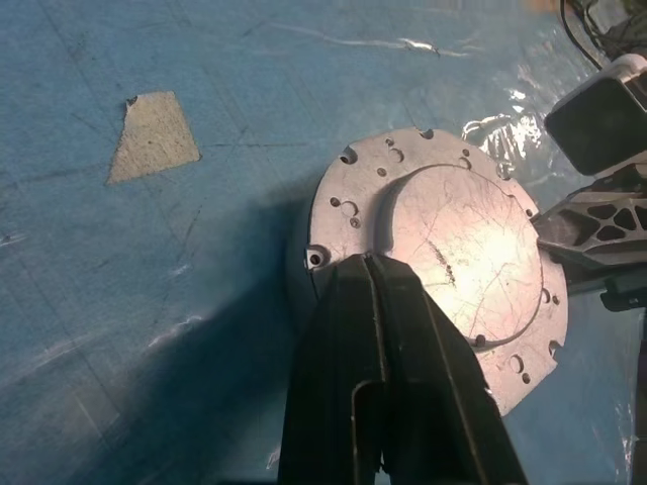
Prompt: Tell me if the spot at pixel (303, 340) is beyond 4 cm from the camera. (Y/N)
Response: Y.

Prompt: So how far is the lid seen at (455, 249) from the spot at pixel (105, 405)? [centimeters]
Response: Just about 10.2 cm.

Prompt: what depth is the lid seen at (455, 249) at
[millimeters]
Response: I'd estimate 124 mm.

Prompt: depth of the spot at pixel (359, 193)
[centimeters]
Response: Somewhere near 12.3 cm.

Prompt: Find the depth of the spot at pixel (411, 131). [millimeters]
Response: Depth: 145 mm.

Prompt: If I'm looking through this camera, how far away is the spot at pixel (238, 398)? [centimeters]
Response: That's 10.7 cm.

